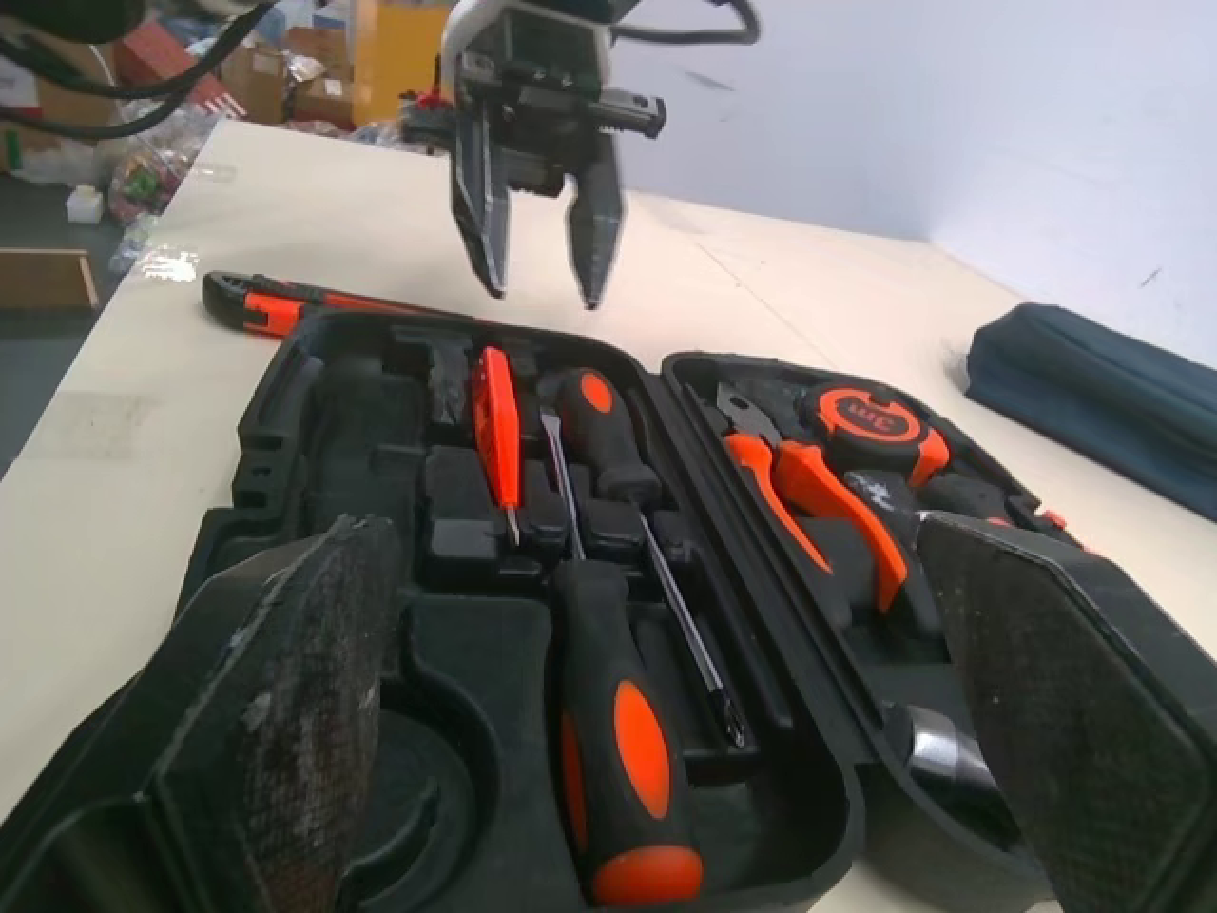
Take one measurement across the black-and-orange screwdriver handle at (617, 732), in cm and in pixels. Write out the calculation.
Physical size ≈ 2.3 cm
Opposite edges: (561, 743), (664, 723)
Size in pixels = √((664 − 561)² + (743 − 723)²) = 105 px
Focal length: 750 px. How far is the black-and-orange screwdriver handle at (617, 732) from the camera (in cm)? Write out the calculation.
Distance = focal length × physical size / size in pixels = 750 × 2.3 / 105 = 16.4 cm
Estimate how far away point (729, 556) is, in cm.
22.1
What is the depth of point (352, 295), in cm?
34.8
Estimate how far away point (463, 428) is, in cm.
27.1
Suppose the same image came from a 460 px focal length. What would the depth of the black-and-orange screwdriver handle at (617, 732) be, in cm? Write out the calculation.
Distance = focal length × physical size / size in pixels = 460 × 2.3 / 105 = 10.1 cm
